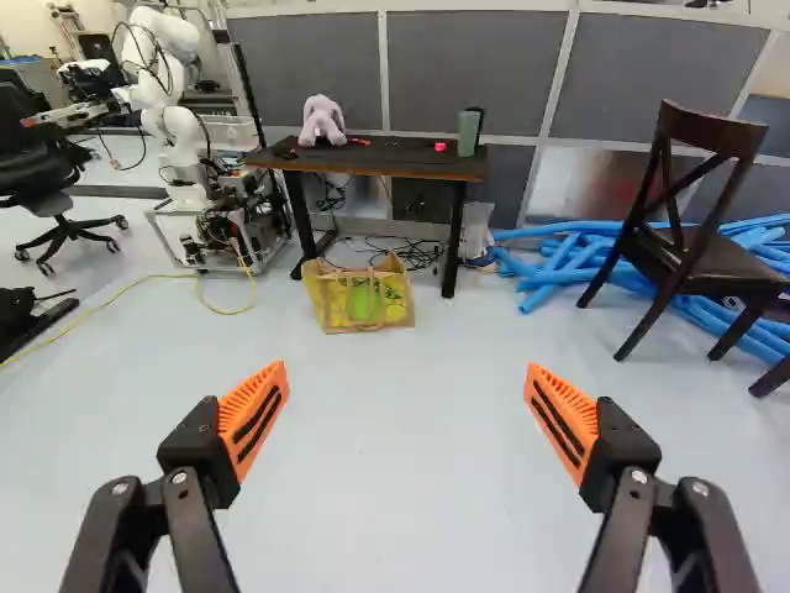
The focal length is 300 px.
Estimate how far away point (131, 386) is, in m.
1.19
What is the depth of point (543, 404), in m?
0.16
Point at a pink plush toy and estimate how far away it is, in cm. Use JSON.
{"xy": [322, 120], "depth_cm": 147.1}
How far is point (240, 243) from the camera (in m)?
1.61
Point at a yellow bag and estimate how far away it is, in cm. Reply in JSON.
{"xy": [352, 299], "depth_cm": 137.7}
